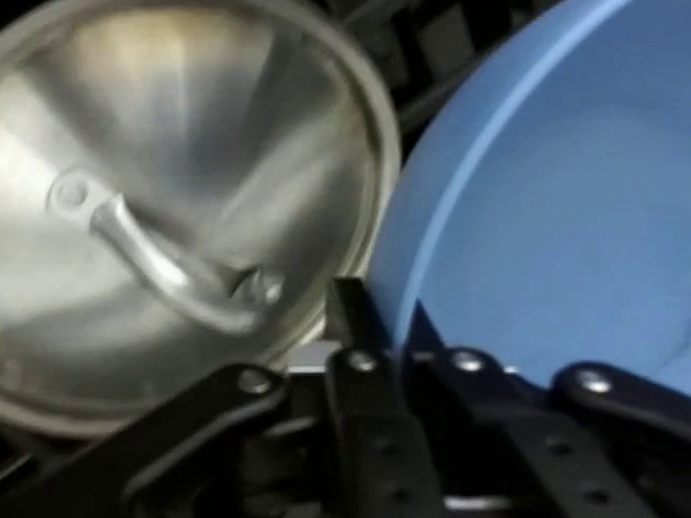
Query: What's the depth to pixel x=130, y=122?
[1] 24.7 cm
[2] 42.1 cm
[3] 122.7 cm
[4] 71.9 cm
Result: [1] 24.7 cm
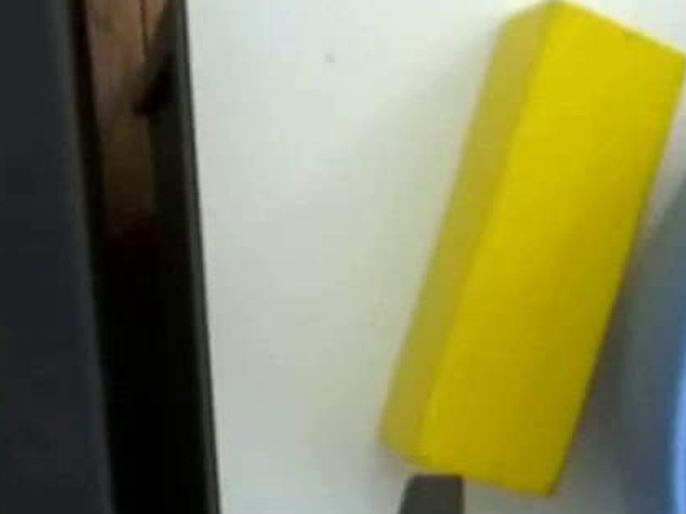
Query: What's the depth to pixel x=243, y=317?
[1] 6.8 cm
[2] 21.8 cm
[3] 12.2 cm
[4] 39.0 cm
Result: [2] 21.8 cm
